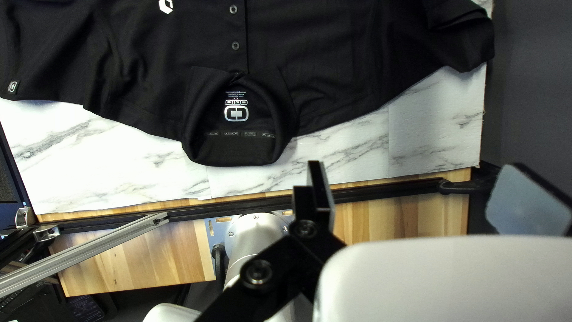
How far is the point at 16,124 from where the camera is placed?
1.615ft

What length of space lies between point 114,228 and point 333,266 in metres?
0.566

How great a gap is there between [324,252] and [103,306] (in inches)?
36.52

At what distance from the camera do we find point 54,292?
0.796m

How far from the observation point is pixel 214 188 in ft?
1.755

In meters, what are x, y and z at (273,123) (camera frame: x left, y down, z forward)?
(0.009, -0.060, 0.492)

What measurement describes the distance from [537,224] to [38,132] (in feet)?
2.019

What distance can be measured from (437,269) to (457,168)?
0.543 m

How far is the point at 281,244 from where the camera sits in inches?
4.03

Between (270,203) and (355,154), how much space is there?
166 mm

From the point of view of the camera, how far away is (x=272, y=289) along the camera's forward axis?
92mm

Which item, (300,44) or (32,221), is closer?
(300,44)

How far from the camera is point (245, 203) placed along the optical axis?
1.790 ft

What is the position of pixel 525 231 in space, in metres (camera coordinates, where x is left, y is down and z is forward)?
(-0.098, 0.027, 0.125)

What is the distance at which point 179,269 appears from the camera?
586 millimetres

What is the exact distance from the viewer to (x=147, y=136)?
19.88 inches

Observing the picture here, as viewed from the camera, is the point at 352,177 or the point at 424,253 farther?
the point at 352,177

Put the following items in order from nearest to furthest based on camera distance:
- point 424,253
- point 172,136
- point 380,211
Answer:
point 424,253
point 172,136
point 380,211

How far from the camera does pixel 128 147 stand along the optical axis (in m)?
0.509

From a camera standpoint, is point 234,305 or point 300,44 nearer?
point 234,305

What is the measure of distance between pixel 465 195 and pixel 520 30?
273 millimetres

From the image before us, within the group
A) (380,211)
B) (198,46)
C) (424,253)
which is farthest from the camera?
(380,211)

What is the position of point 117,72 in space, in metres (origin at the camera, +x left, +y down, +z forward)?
(0.241, -0.134, 0.468)
